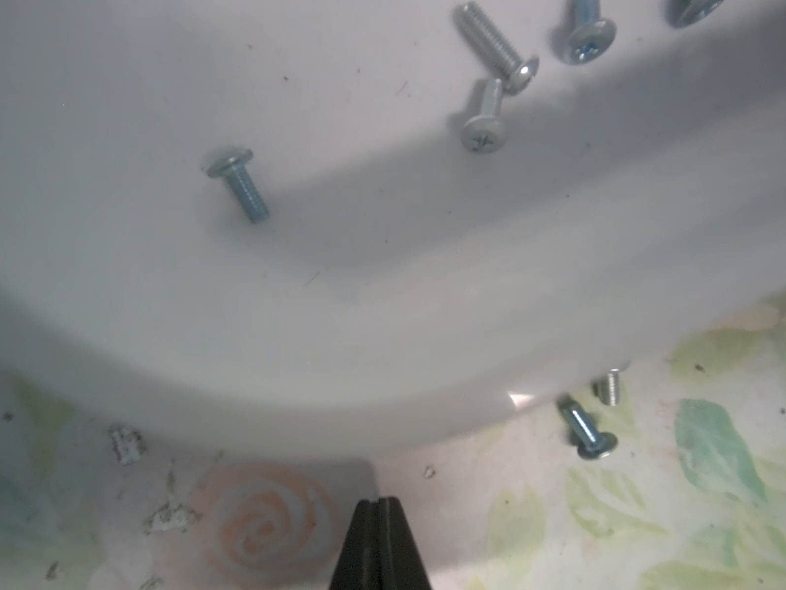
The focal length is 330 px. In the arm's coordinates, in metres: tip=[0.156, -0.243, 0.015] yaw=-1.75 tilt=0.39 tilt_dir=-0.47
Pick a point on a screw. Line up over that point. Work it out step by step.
Screw: pixel (479, 29)
Spot straight below the gripper: (377, 486)
Error right in the image ≈ 0.028 m
Error up in the image ≈ 0.123 m
Image right, in the arm's axes = (cos(yaw), sin(yaw)) = (cos(-1.75), sin(-1.75)) = (-0.178, -0.984)
Image up, in the arm's axes = (-sin(yaw), cos(yaw)) = (0.984, -0.178)
Move = error right · image right + error up · image up = 0.028 · (-0.178, -0.984) + 0.123 · (0.984, -0.178) = (0.116, -0.049) m
New position = tip + move = (0.156, -0.243) + (0.116, -0.049) = (0.272, -0.292) m
Length of the move = √(0.116² + (-0.049)²) = 0.126 m
Already lined up (within 0.02 m)? 0.126 ≥ 0.02, so no
